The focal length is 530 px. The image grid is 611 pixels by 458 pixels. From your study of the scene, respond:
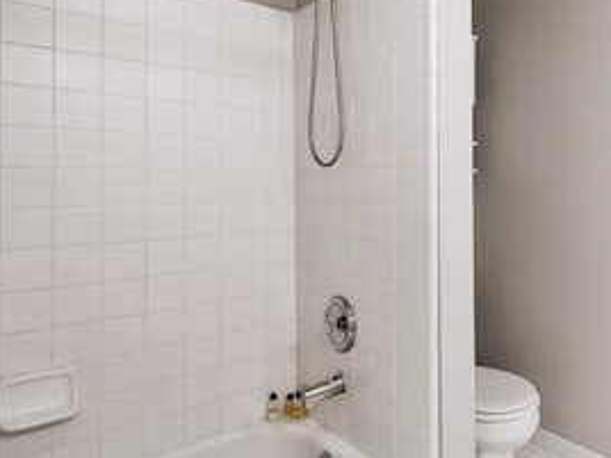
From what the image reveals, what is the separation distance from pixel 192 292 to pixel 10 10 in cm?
92

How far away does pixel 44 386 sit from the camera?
1.74m

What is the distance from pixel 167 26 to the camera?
1.81 metres

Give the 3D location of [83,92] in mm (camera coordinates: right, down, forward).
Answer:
(-574, -399, 1723)

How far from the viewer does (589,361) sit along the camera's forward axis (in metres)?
1.87

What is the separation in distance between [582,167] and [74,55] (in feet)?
5.55

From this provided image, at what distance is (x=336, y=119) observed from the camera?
1.73 meters

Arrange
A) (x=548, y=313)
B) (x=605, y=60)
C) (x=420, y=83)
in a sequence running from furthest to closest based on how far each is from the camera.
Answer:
(x=548, y=313)
(x=605, y=60)
(x=420, y=83)

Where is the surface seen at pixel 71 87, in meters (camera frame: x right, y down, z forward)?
(-0.60, -0.41, 1.71)

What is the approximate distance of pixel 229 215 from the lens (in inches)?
76.2

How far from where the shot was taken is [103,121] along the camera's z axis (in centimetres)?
175

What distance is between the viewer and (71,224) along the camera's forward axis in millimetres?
1743

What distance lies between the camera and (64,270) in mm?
1745

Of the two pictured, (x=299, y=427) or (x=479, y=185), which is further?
(x=479, y=185)

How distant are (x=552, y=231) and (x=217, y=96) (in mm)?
1356

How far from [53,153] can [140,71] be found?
33 cm

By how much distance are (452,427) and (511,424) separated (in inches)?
18.7

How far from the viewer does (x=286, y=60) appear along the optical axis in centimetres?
198

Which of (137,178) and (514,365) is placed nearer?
(137,178)

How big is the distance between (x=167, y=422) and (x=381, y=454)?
695 mm

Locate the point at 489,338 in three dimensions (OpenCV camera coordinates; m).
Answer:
(0.87, 0.51, 2.38)

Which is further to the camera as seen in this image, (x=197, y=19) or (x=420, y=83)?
(x=197, y=19)

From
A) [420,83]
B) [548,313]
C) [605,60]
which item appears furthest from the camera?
[548,313]
